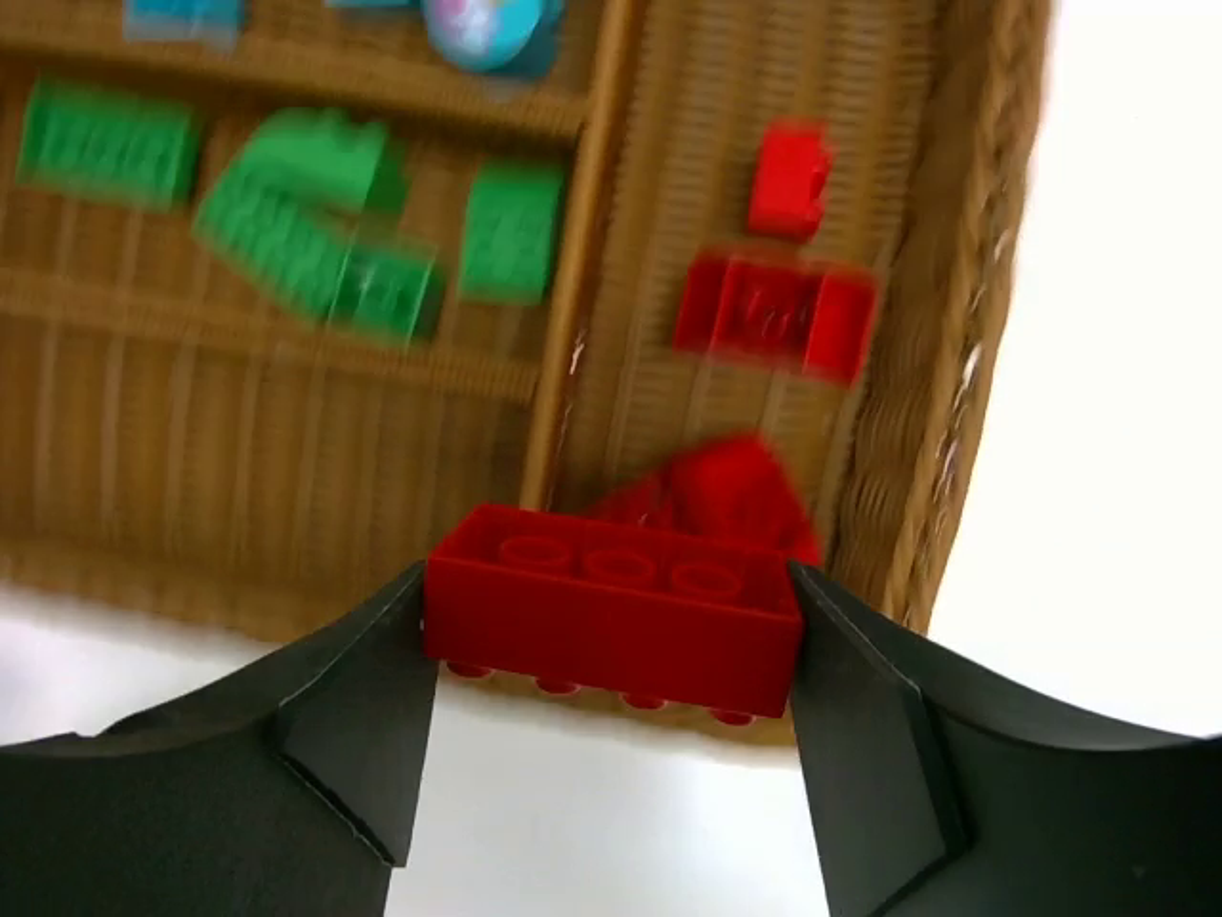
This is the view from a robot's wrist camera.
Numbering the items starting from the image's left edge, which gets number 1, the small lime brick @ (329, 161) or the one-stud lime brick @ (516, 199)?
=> the small lime brick
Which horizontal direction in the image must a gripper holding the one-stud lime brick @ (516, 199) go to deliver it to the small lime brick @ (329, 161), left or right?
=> left
